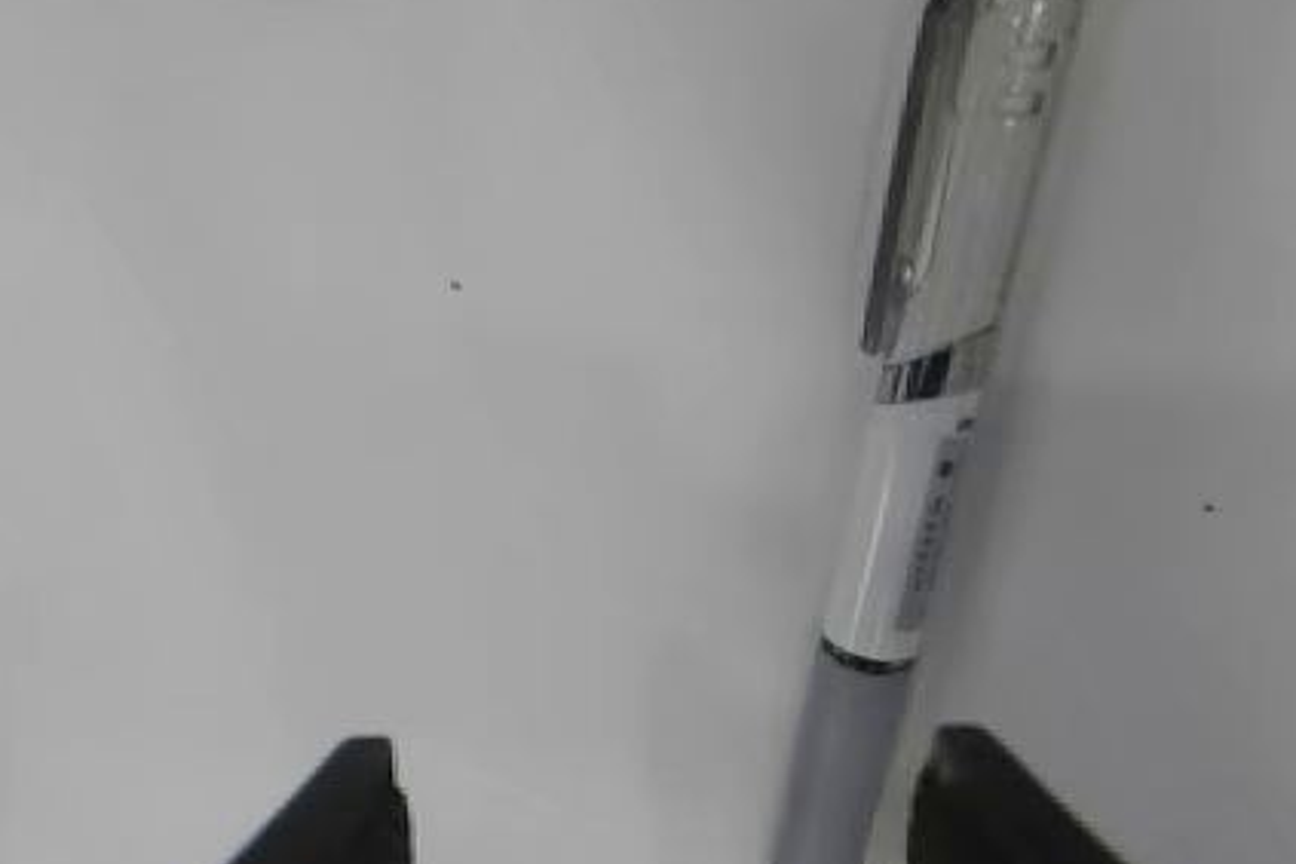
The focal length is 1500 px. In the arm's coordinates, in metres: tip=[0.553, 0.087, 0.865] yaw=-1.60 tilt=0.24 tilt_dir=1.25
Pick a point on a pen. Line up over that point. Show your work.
Pen: pixel (920, 488)
Going straight down, the gripper lands at: (767, 470)
Error right in the picture ≈ 0.019 m
Error up in the picture ≈ 0.004 m
Picture right, in the arm's axes = (cos(yaw), sin(yaw)) = (cos(-1.60), sin(-1.60)) = (-0.029, -1.000)
Picture up, in the arm's axes = (-sin(yaw), cos(yaw)) = (1.000, -0.029)
Move = error right × picture right + error up × picture up = 0.019 × (-0.029, -1.000) + 0.004 × (1.000, -0.029) = (0.003, -0.019) m
New position = tip + move = (0.553, 0.087) + (0.003, -0.019) = (0.556, 0.068) m
Distance to move = √(0.003² + (-0.019)²) = 0.019 m
Lined up to begin with (within 0.02 m)? 0.019 < 0.02, so yes
